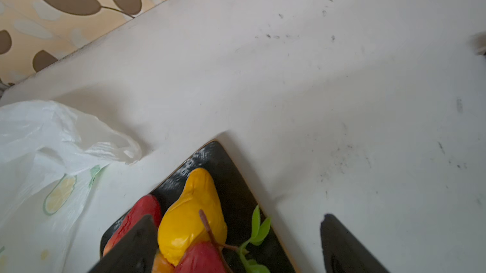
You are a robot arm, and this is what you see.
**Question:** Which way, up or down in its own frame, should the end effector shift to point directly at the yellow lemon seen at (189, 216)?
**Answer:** Move down.

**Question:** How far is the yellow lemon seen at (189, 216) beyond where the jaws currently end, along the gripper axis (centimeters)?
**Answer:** Close to 7.1 centimeters.

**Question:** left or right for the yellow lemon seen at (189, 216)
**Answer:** Left for the yellow lemon seen at (189, 216).

